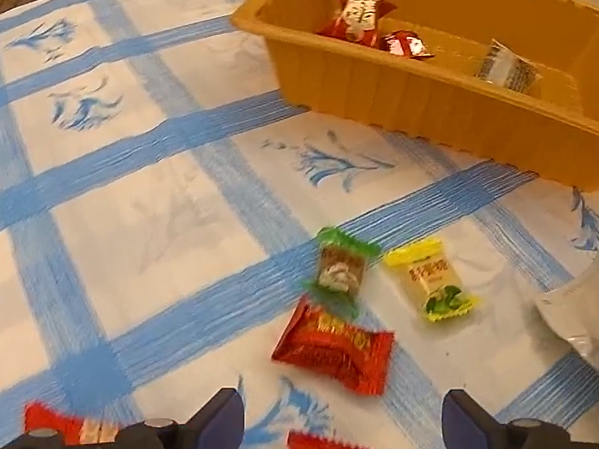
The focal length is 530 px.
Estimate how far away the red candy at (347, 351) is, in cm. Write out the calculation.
Real span ≈ 4.5 cm
Opposite edges: (286, 327), (387, 367)
Span in the image = √((387 − 286)² + (367 − 327)²) = 109 px
Depth = focal length × real span / span in the image = 530 × 4.5 / 109 = 21.9 cm
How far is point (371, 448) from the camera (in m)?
0.20
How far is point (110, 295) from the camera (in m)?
0.22
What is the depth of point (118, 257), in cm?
23.6
